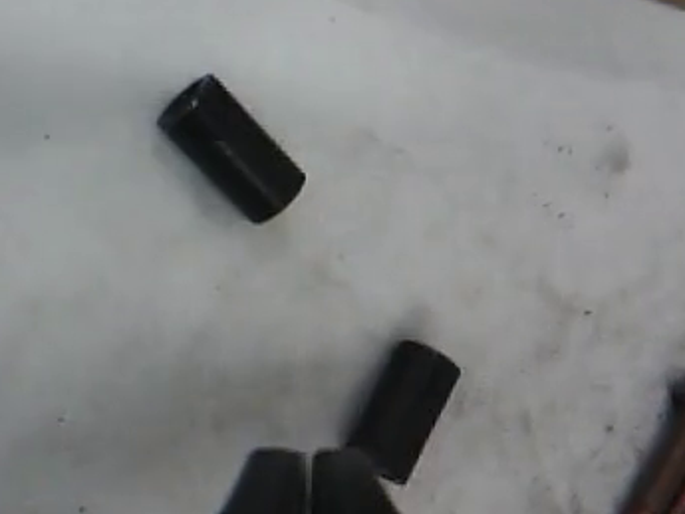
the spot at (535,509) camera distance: 29.1 cm
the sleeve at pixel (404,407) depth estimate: 25.0 cm
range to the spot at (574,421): 30.1 cm
